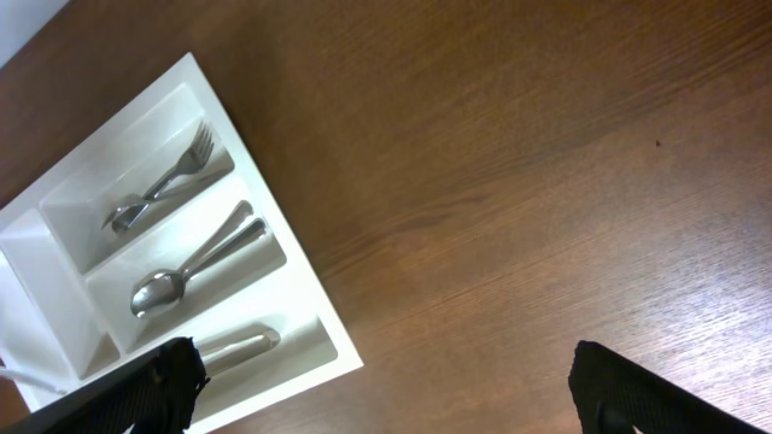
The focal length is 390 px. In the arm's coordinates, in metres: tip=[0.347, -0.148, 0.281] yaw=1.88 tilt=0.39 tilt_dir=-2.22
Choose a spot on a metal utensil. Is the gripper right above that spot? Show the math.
Metal utensil: pixel (159, 291)
Spot straight below the gripper: (453, 220)
Gap right in the image: about -0.324 m
Gap up in the image: about -0.092 m
Image right, in the arm's axes = (cos(yaw), sin(yaw)) = (cos(1.88), sin(1.88)) = (-0.304, 0.953)
Image up, in the arm's axes = (-sin(yaw), cos(yaw)) = (-0.953, -0.304)
Move = gap right * image right + gap up * image up = -0.324 * (-0.304, 0.953) + (-0.092) * (-0.953, -0.304) = (0.186, -0.281) m
Goal = tip + move = (0.347, -0.148) + (0.186, -0.281) = (0.533, -0.429) m
Distance to move = sqrt(0.186^2 + (-0.281)^2) = 0.337 m
Lined up (within 0.02 m)? 0.337 >= 0.02, so no
